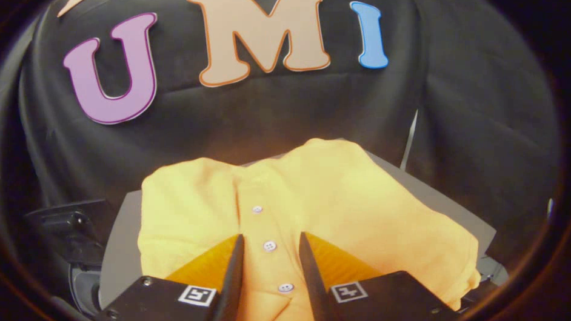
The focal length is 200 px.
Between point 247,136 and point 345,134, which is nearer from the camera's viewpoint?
point 247,136

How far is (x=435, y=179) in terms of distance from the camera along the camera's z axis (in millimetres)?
827

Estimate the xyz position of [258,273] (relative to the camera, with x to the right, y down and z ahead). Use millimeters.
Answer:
(-17, 86, 111)

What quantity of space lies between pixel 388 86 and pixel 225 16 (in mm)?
570

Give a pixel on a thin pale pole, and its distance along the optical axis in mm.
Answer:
[408, 145], 946 mm

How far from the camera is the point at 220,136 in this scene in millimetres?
473

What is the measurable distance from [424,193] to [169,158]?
21.21 inches

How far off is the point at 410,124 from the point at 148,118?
38.34 inches

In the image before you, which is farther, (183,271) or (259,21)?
(259,21)

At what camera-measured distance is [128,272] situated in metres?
0.111

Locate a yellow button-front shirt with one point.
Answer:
(343, 206)

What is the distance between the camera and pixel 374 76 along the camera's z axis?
543 mm

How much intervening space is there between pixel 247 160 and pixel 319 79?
12.52 inches

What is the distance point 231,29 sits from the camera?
318mm

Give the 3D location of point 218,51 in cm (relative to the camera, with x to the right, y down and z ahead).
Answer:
(-13.7, -26.2, 33.9)

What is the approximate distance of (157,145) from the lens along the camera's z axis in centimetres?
42.7

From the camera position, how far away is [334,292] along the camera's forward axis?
0.061 meters

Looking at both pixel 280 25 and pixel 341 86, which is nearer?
pixel 280 25

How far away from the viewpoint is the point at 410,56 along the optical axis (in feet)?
1.832
